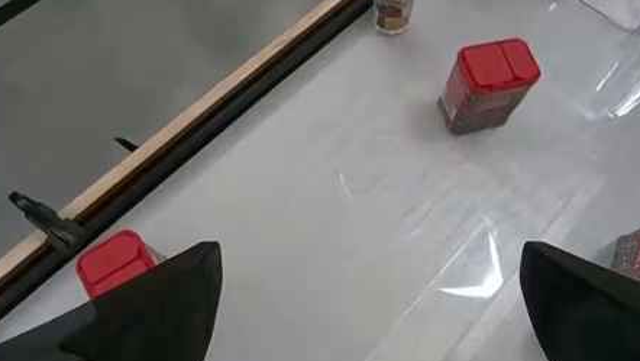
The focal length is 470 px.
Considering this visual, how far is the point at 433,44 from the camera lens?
509 mm

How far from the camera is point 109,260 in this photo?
0.337 metres

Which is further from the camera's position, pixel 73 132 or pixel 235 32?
pixel 235 32

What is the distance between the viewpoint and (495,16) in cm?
52.3

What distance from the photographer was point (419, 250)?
422 millimetres

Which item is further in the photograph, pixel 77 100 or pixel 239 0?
pixel 239 0

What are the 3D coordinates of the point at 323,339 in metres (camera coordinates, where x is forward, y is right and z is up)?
(0.394, 0.003, -0.134)

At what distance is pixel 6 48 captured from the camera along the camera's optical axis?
156.8cm

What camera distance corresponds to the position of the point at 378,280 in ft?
1.353

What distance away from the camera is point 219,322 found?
40.0cm

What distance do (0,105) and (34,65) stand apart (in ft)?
0.535

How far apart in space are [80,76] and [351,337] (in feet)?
4.796

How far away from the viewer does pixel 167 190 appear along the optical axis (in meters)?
0.445

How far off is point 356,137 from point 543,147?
187mm

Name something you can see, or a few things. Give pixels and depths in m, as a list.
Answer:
- red tin (115, 264): 0.335 m

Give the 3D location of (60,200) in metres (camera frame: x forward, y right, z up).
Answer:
(1.357, -0.745, -0.058)

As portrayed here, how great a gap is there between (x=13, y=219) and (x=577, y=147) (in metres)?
1.431

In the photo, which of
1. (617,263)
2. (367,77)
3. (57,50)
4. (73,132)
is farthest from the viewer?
(57,50)
